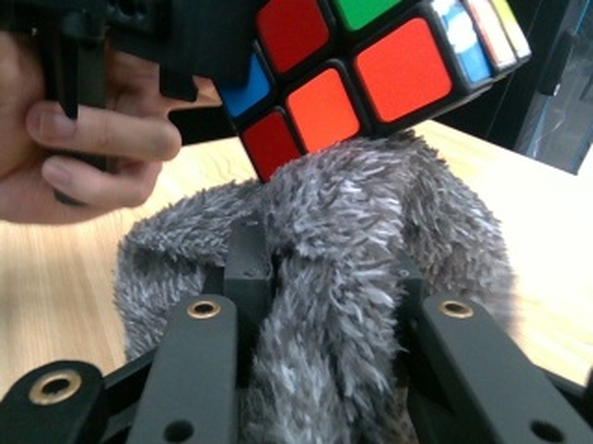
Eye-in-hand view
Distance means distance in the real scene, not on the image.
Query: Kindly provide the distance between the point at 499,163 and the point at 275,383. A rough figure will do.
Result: 0.50 meters.
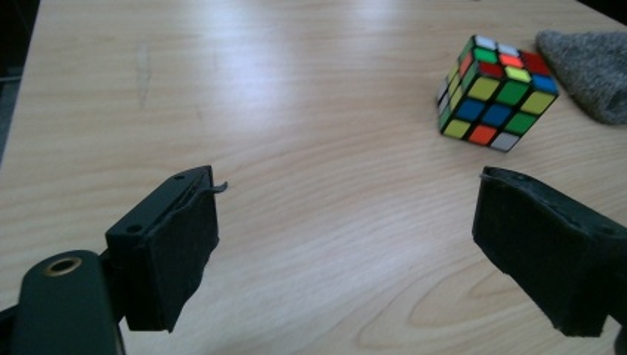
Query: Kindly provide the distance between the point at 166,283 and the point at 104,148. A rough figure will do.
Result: 0.16 meters.
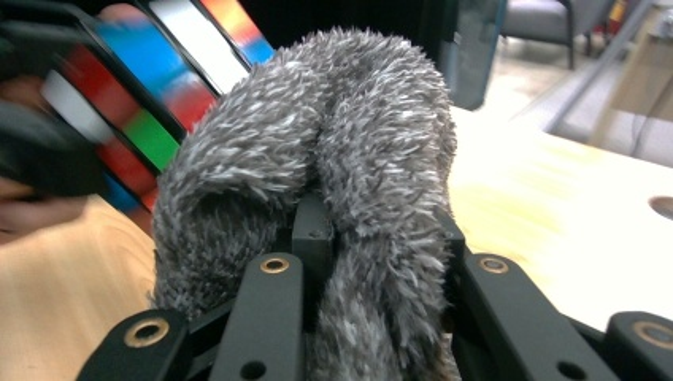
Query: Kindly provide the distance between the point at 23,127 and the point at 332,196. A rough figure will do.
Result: 0.09 meters.
